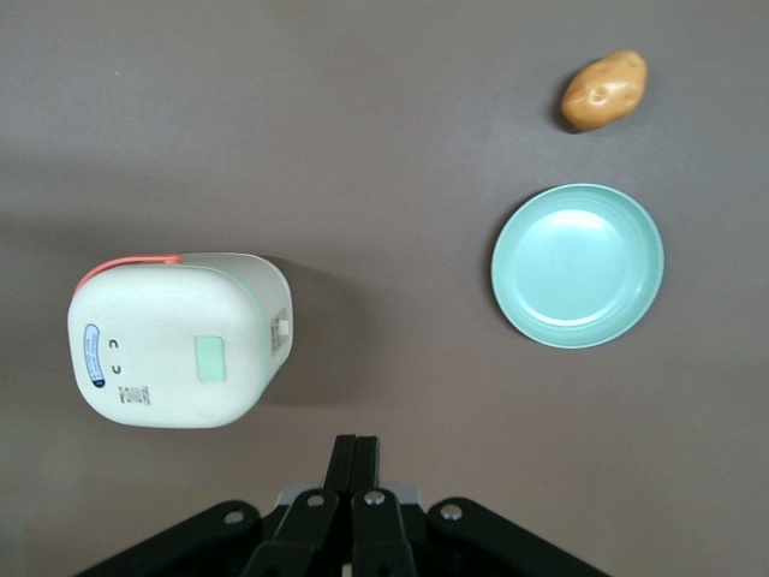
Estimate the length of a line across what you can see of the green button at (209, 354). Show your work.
Physical span ≈ 4.2 cm
Edge pixels: (208, 337), (212, 380)
Span in pixels = √((212 − 208)² + (380 − 337)²) = 43 px
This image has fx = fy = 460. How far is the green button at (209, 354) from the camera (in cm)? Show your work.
Depth = focal length × physical span ÷ span in pixels = 460 × 4.2 ÷ 43 = 44.9 cm
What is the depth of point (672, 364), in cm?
58.5
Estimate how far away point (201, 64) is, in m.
0.550
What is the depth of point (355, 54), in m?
0.538
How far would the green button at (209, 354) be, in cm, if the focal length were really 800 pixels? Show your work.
Depth = focal length × physical span ÷ span in pixels = 800 × 4.2 ÷ 43 = 78.1 cm
